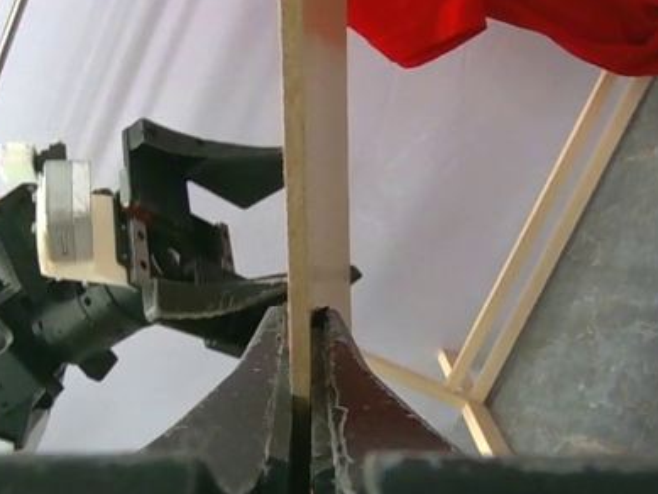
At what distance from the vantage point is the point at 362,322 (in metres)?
0.85

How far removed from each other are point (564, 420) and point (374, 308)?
0.31 m

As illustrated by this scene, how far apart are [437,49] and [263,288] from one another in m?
0.24

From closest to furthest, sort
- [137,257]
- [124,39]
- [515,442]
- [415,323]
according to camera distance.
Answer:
1. [137,257]
2. [515,442]
3. [124,39]
4. [415,323]

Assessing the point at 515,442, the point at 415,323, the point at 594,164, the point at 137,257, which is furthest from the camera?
the point at 415,323

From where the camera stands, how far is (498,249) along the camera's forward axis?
2.723 feet

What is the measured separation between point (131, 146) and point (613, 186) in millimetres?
436

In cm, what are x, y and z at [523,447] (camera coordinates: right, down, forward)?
(16.3, 16.8, 61.6)

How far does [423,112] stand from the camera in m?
0.80

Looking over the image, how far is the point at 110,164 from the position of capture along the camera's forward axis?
0.81 m

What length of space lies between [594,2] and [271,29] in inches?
13.59

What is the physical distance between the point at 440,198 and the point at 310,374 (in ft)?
2.39

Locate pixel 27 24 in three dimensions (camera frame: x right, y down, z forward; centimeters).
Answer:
(-32.5, -24.0, 77.7)

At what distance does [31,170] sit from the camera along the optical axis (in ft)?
1.25

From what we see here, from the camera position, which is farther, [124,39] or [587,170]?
[124,39]

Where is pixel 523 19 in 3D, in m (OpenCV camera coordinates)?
(0.147, -0.172, 0.552)

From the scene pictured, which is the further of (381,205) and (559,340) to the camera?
(381,205)

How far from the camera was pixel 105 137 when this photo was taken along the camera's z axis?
2.633 ft

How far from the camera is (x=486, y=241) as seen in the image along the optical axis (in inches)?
32.59

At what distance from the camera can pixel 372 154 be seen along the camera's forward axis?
0.81 meters

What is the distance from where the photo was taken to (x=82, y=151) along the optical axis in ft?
2.64

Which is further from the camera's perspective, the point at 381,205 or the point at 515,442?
the point at 381,205

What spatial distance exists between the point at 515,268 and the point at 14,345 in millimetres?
452
